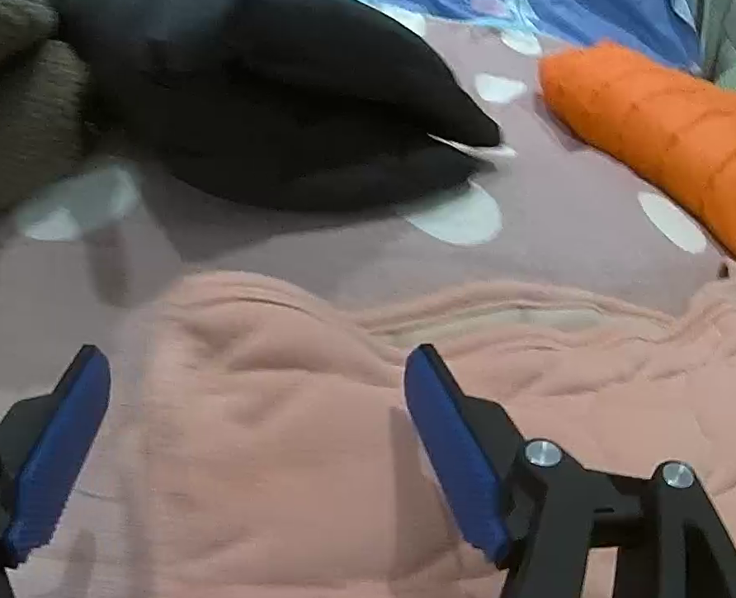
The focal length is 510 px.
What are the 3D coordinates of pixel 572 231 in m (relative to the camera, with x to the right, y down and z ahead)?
(0.127, -0.036, 0.293)

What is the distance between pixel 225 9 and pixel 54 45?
0.369ft

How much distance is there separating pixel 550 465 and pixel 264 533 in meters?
0.07

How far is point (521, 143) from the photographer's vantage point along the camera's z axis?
1.613ft

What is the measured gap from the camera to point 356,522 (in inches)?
4.62

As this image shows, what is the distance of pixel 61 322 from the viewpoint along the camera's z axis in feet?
0.60

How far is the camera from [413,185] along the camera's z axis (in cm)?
27.2

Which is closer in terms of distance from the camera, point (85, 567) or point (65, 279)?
point (85, 567)

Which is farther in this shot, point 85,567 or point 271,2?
point 271,2

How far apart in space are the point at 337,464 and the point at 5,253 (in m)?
0.18

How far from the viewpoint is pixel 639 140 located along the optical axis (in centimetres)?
41.1

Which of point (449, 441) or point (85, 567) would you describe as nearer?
point (449, 441)

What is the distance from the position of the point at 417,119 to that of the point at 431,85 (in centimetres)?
2.1

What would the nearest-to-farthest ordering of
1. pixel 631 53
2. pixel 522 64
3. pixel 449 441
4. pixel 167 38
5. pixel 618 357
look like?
1. pixel 449 441
2. pixel 167 38
3. pixel 618 357
4. pixel 631 53
5. pixel 522 64

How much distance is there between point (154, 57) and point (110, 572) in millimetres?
190

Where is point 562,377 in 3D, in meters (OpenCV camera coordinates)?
(0.072, 0.030, 0.177)

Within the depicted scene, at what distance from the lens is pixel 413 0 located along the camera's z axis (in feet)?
2.50

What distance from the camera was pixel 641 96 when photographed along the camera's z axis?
0.42 metres

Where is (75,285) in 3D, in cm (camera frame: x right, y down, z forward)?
(-12.6, -0.3, 19.6)

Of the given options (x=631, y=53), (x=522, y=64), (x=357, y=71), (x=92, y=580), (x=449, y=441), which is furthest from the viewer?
(x=522, y=64)

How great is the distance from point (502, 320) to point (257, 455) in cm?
11.6

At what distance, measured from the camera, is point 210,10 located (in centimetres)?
16.7

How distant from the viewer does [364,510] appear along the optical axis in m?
0.12
